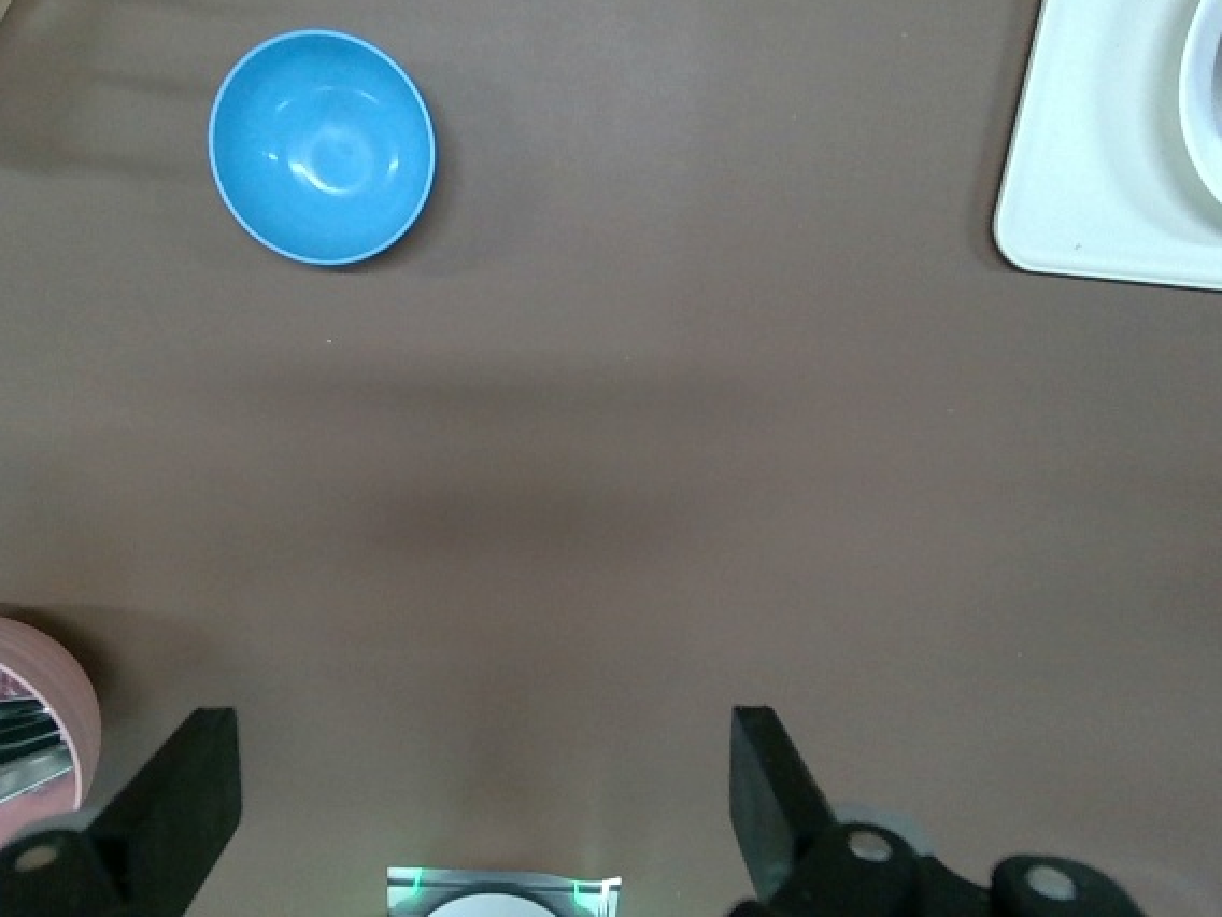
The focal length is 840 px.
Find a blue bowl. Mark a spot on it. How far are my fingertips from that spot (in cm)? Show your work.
Where the fingertips would meet: at (488, 725), depth ≈ 16.4 cm
Blue bowl: at (321, 130), depth ≈ 52.4 cm
Ahead = object depth - fingertip depth = 52.4 - 16.4 = 36.0 cm
Right of the fingertips ≈ -12.7 cm
Down from the fingertips ≈ -23.8 cm
Distance = sqrt(ahead^2 + right^2 + down^2) = sqrt(36.0^2 + (-12.7)^2 + (-23.8)^2) = 45.0 cm
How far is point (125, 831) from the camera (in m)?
0.11
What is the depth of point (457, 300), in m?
0.56
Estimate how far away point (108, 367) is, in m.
0.57
